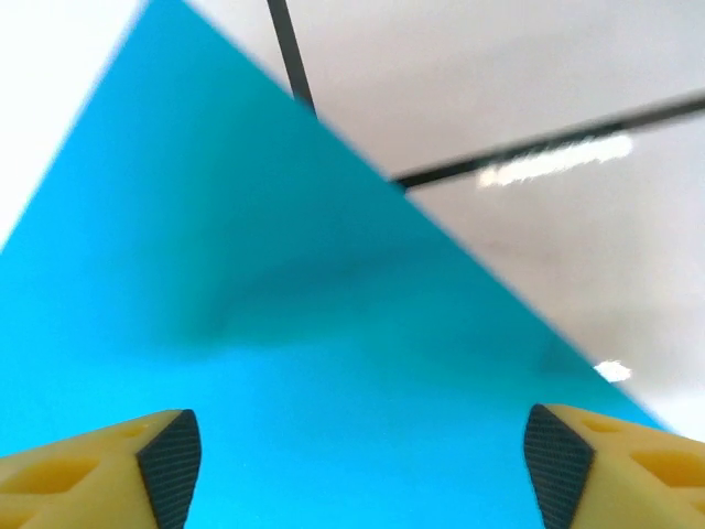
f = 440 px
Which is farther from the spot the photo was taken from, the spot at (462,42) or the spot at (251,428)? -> the spot at (251,428)
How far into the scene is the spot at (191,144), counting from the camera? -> 10 cm
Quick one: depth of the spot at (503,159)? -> 10 cm
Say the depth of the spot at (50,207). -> 11 cm
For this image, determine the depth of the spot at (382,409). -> 11 cm
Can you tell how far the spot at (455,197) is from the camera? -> 10 cm
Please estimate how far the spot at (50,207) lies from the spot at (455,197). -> 10 cm
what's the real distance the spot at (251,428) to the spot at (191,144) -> 8 cm
